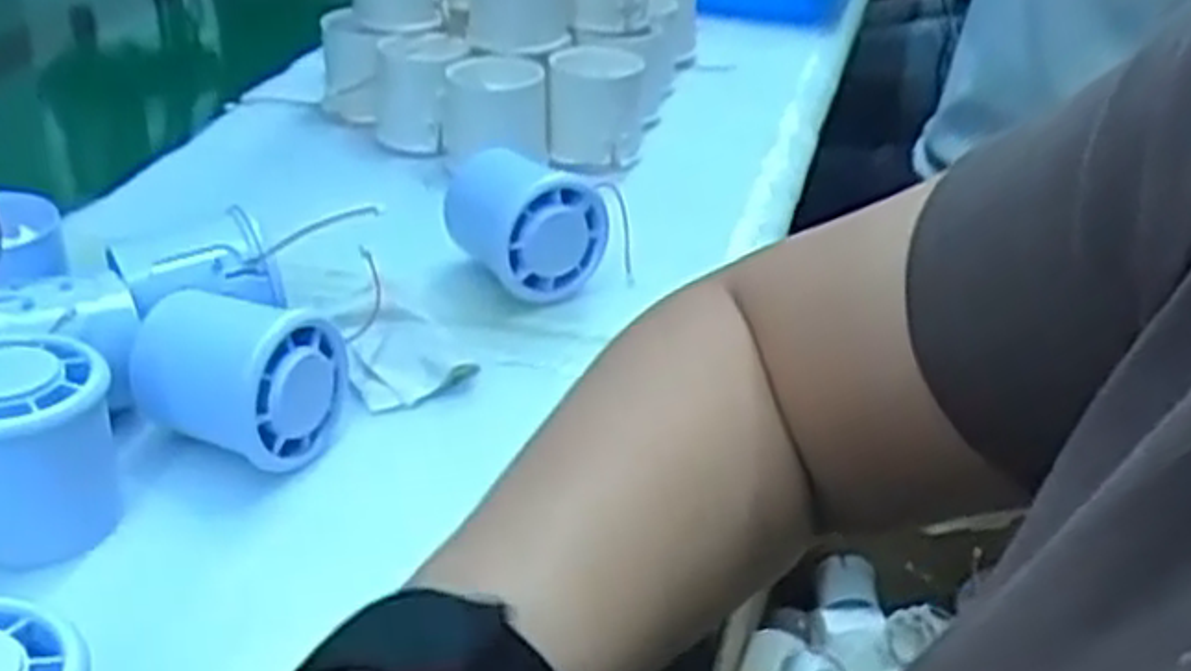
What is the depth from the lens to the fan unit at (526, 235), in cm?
55.3
